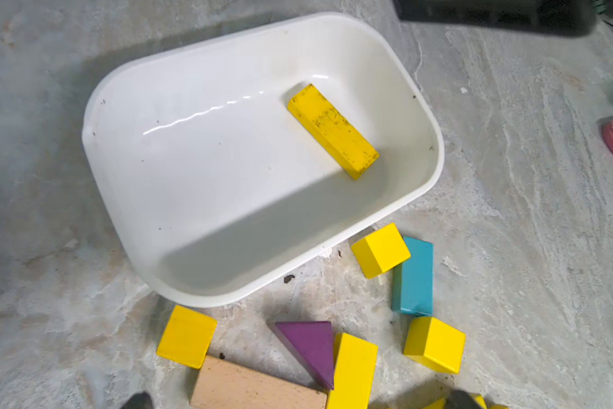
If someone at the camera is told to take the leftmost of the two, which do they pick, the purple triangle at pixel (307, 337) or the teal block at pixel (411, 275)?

The purple triangle.

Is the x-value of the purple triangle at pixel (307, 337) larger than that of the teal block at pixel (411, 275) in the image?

No.

